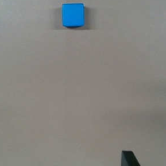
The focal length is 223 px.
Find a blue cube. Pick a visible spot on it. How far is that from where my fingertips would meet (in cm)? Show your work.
Where the fingertips would meet: at (58, 155), depth ~ 16.4 cm
Blue cube: at (73, 14), depth ~ 49.8 cm
Forward = object depth - fingertip depth = 49.8 - 16.4 = 33.4 cm
Right of the fingertips ~ 1.2 cm
Down from the fingertips ~ -19.5 cm
Distance = sqrt(forward**2 + right**2 + down**2) = sqrt(33.4**2 + 1.2**2 + (-19.5)**2) = 38.7 cm
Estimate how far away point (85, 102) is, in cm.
59.5
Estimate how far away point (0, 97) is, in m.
0.61
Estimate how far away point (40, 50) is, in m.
0.57
